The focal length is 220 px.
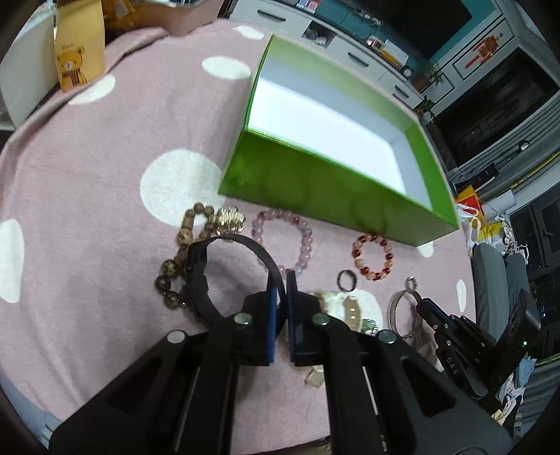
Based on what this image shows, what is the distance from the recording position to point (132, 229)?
12.6 centimetres

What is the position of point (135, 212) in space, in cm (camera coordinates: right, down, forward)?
(-10.4, -0.6, 13.0)

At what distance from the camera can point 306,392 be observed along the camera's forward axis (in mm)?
131

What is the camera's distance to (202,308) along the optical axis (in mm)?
119

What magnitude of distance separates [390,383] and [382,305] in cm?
17.7

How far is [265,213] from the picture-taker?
17.2cm

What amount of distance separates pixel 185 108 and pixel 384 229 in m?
0.243

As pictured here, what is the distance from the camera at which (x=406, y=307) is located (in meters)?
0.212

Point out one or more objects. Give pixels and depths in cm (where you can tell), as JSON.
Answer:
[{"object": "pale pink bead bracelet", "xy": [283, 238]}, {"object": "brown bead bracelet", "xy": [182, 252]}, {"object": "small gold ornament", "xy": [229, 218], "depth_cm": 15.0}, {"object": "black watch", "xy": [224, 276], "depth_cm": 14.4}]

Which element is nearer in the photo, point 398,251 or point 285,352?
point 285,352

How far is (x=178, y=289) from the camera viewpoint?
0.414 ft

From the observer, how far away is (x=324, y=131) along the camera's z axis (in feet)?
0.850

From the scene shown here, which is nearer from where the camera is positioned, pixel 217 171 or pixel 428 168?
pixel 217 171

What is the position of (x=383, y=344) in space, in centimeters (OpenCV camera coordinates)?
(3.5, 4.1, 5.8)

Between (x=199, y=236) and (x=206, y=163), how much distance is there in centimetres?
6.5

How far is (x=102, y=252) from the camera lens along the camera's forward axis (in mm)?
109

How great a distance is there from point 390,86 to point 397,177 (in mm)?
2013

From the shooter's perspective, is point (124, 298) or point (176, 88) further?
point (176, 88)
